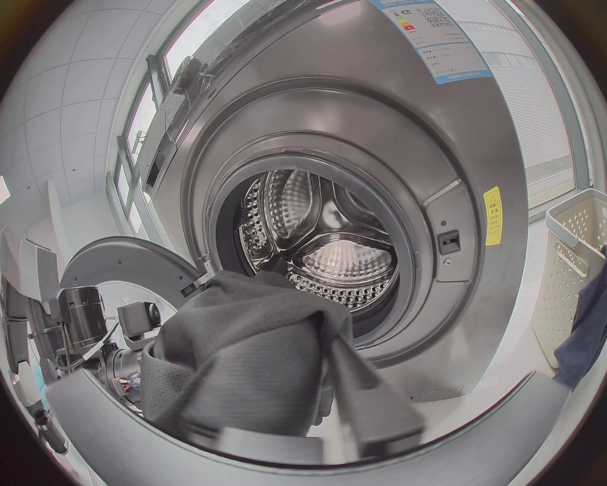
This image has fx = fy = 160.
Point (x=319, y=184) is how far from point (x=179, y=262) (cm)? 38.1 cm.
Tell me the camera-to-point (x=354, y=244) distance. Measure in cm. 47.3 cm.
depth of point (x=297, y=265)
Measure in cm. 59.4 cm.
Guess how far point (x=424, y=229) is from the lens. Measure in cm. 13.5 cm.
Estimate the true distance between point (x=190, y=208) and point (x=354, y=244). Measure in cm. 42.0 cm.
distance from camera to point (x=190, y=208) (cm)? 25.0 cm.
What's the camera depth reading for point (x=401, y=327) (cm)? 18.6 cm.
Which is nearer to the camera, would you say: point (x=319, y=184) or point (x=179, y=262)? Point (x=179, y=262).
